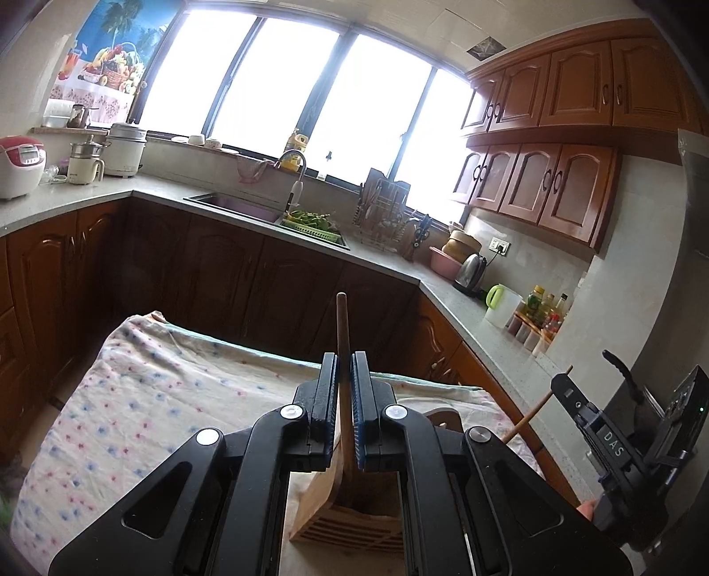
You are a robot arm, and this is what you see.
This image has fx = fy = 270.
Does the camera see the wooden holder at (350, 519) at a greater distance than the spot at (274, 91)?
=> No.
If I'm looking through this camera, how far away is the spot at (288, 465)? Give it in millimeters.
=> Depth: 64mm.
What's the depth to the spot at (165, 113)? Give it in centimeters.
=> Around 137.1cm.
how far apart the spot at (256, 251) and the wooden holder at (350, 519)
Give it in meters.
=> roughly 1.090m
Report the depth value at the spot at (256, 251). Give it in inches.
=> I'd say 44.0in.
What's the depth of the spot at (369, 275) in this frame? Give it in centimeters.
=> I'd say 120.4cm.
